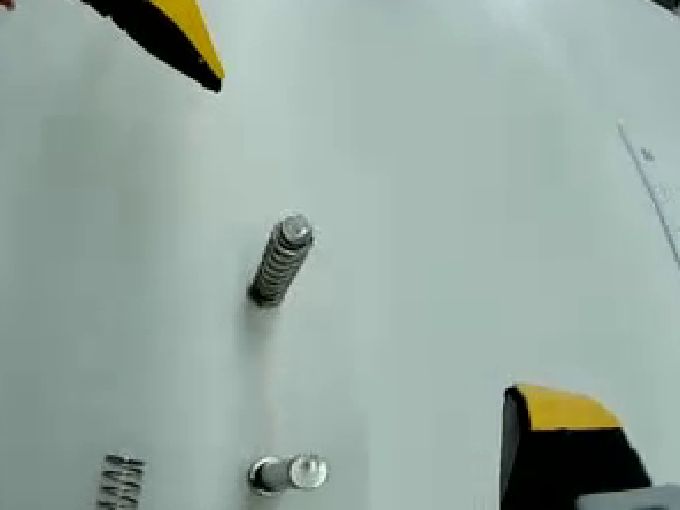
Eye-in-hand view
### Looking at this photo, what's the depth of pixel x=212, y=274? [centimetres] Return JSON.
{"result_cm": 21.6}

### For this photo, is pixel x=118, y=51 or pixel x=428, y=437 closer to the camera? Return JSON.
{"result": "pixel x=428, y=437"}

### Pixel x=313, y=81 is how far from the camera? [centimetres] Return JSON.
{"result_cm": 29.9}

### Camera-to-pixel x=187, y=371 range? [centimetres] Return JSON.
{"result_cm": 19.1}

